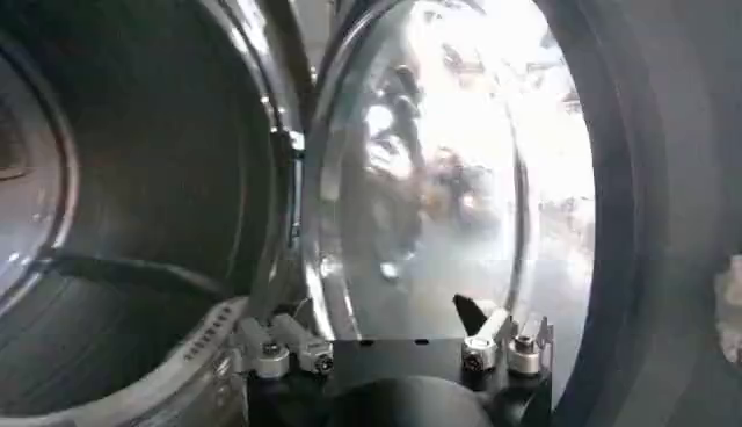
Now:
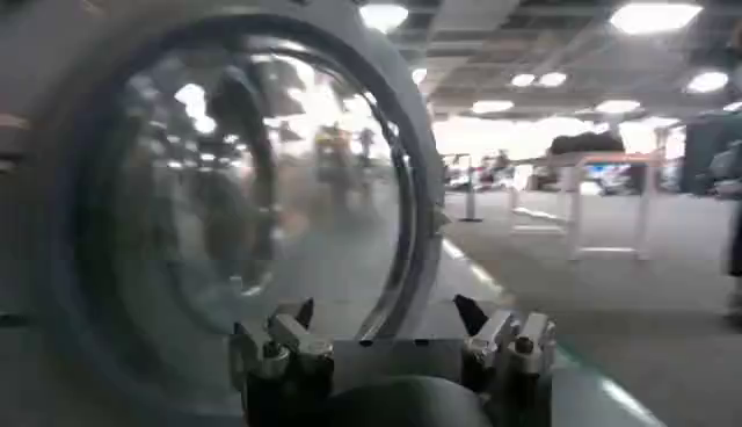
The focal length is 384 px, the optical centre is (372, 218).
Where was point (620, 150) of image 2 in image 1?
out of view
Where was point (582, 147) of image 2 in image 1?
out of view
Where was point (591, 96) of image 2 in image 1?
out of view
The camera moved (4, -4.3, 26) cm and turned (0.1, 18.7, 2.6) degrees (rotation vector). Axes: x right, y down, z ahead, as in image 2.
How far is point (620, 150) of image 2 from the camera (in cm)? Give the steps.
Same point in image 1: out of view, so can't triangulate
Estimated depth ~ 268.8 cm
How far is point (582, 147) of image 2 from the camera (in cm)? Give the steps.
Same point in image 1: out of view, so can't triangulate
Estimated depth ~ 267.6 cm
